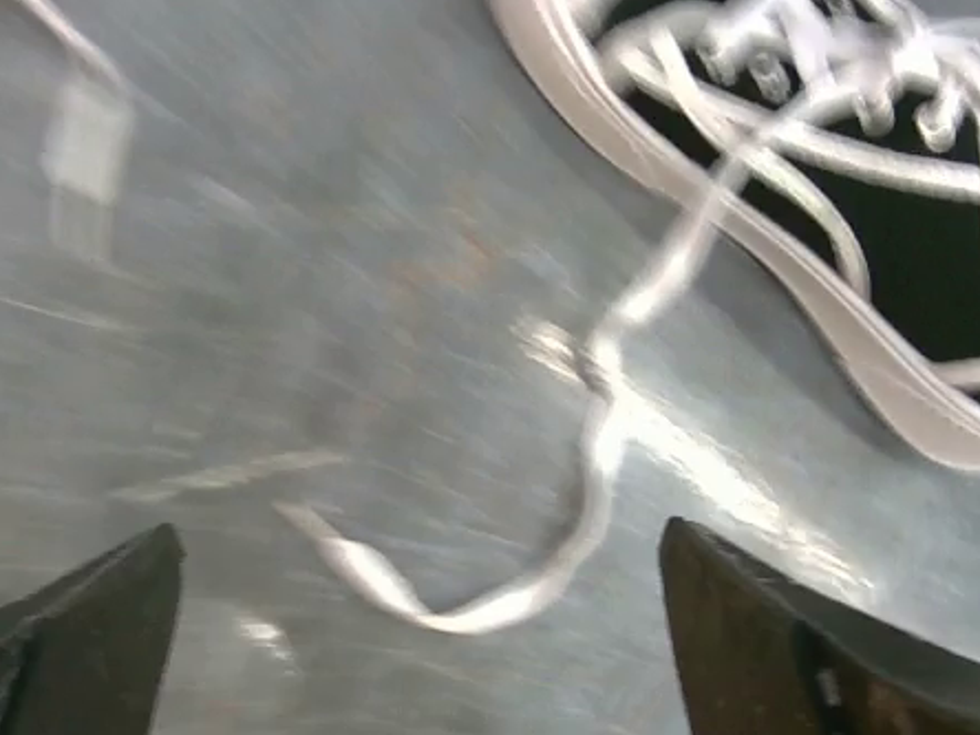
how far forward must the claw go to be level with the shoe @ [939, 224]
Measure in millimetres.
112 millimeters
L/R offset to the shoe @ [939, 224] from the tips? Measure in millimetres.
right 140 millimeters
